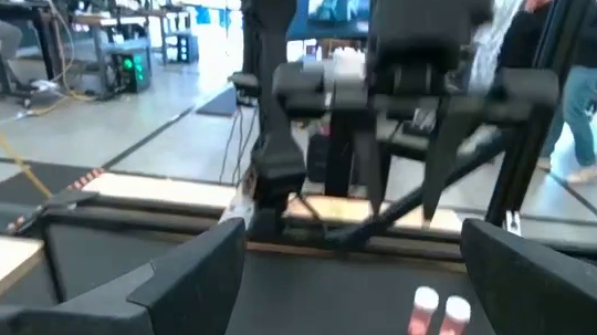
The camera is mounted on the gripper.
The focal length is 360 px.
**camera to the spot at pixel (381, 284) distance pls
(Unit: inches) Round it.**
Looks like 20 in.

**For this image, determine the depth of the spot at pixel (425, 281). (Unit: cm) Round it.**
Looks like 52 cm.

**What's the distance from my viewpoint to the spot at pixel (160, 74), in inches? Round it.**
217 in.

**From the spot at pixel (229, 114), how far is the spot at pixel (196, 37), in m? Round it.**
2.00 m

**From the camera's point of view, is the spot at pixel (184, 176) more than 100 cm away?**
yes

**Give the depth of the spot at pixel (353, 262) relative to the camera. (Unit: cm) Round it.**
It's roughly 55 cm from the lens.

